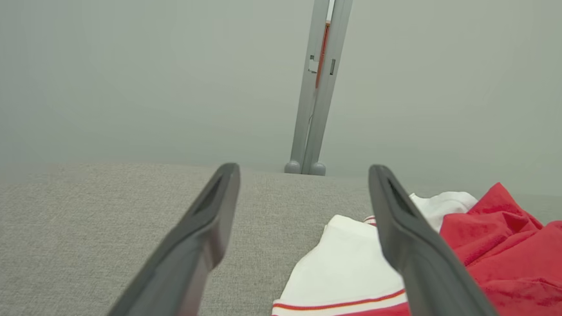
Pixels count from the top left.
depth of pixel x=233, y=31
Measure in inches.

25.6 in

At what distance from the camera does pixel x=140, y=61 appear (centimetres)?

66.1 cm

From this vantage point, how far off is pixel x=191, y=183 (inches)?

16.0 in

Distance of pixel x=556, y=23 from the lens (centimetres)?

69.7 cm

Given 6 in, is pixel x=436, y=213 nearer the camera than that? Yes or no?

No

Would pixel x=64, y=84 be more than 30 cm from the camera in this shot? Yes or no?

Yes

